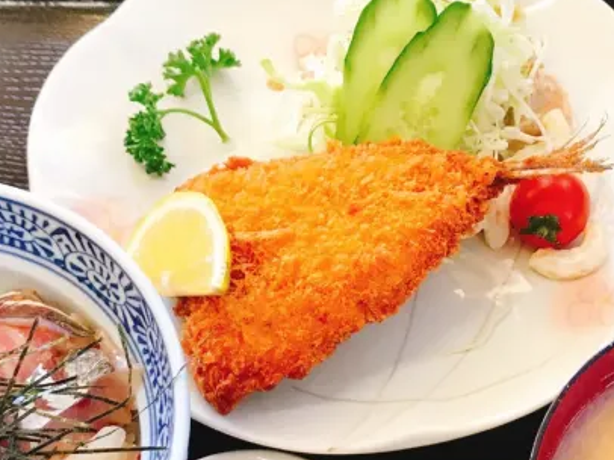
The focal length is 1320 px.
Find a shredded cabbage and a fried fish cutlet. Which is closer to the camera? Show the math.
Shredded cabbage: at (510, 74), depth ~ 41.8 cm
Fried fish cutlet: at (333, 251), depth ~ 37.8 cm
Comparison: 37.8 < 41.8
Closer to the camera: fried fish cutlet
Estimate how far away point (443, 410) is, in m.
0.361
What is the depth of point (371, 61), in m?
0.416
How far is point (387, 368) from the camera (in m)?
0.376
